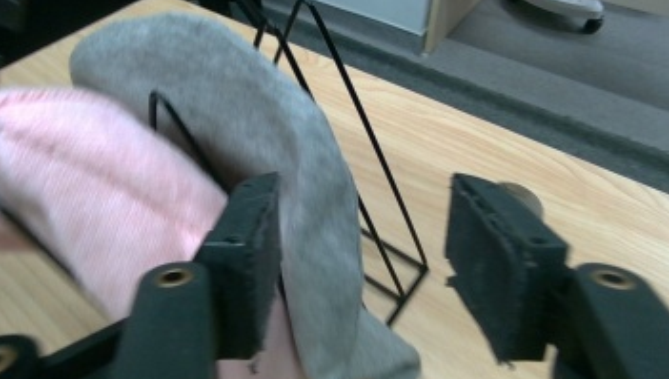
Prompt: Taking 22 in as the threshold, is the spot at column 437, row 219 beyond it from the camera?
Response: No.

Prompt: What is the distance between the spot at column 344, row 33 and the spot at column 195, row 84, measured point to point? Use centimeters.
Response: 154.7 cm.

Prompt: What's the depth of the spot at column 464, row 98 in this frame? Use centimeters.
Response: 131.7 cm.

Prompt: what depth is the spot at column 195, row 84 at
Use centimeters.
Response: 13.0 cm.

